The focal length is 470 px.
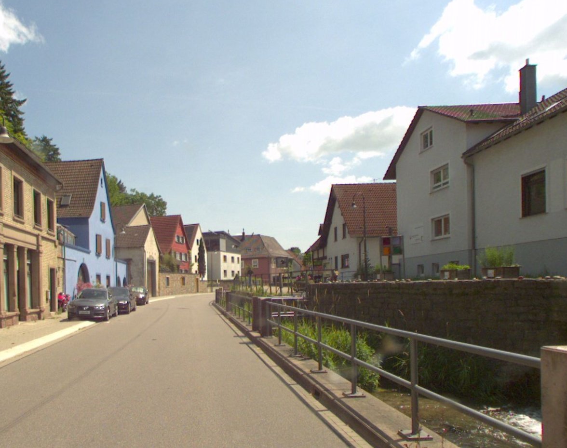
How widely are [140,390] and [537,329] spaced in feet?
23.3

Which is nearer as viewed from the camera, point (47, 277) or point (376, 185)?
point (47, 277)

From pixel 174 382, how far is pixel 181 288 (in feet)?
182

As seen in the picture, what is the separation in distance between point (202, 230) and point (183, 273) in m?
16.0

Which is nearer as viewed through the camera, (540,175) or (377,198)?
(540,175)

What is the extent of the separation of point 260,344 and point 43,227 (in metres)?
14.1

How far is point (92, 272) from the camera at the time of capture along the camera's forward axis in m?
32.3

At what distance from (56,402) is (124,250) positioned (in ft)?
146

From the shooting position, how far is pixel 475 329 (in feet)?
33.3

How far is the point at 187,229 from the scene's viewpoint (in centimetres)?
7697

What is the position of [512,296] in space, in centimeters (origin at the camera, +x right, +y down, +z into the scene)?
(400, 140, 977)

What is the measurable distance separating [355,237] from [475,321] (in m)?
31.1

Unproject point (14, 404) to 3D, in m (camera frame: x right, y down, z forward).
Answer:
(-3.66, 2.40, 5.50)

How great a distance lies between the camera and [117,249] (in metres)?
47.8

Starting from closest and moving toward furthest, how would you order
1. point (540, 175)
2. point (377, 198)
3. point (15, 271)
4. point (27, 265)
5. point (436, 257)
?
point (15, 271) → point (27, 265) → point (540, 175) → point (436, 257) → point (377, 198)

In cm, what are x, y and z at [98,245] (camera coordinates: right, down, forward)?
(-1438, 145, 3409)

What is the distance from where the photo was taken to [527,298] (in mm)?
9610

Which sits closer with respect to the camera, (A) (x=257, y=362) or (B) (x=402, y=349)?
(A) (x=257, y=362)

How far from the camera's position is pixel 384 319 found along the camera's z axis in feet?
38.9

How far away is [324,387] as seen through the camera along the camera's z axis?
693 cm

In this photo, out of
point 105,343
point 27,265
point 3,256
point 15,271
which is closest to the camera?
point 105,343

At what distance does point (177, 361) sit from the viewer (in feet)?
31.6

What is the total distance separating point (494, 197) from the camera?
25.0 metres
